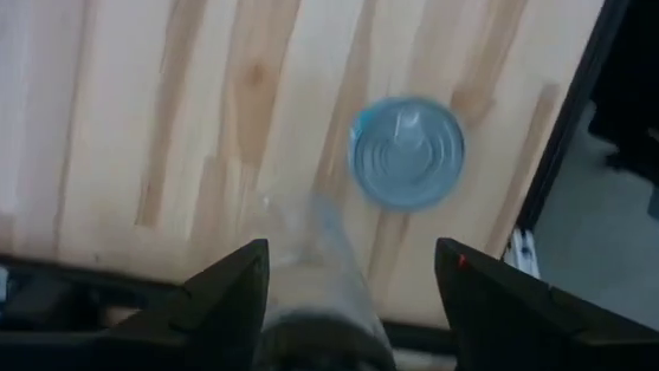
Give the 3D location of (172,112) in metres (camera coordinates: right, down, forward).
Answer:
(-0.117, -0.054, 0.282)

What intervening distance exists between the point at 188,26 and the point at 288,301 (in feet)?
0.704

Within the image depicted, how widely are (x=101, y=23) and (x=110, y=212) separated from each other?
13.9 cm

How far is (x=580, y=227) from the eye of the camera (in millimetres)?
1356

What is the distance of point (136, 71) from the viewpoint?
271mm

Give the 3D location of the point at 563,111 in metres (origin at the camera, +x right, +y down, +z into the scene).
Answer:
(0.197, -0.062, 0.325)

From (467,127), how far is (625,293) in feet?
5.248

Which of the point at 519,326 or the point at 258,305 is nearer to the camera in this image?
the point at 519,326

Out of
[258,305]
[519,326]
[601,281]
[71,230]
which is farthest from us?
[601,281]

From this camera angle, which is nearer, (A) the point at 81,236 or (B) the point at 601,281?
(A) the point at 81,236

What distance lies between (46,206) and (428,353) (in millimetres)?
347

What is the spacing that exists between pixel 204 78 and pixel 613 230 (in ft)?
5.174

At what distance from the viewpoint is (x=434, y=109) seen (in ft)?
0.913

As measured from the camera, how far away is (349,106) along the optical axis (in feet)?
0.981

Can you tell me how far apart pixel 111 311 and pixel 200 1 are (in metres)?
0.251

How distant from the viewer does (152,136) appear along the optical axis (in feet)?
0.933

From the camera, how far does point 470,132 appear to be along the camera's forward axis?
1.044 feet

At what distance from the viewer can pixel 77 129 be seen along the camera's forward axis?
0.904 ft

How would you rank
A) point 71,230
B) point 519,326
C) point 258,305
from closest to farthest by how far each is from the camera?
point 519,326 → point 258,305 → point 71,230

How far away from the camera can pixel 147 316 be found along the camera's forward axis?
6.2 cm

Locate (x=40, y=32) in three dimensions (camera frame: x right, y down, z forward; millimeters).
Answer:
(-198, -105, 256)

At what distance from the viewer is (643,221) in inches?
54.46

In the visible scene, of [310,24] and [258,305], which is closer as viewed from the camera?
[258,305]
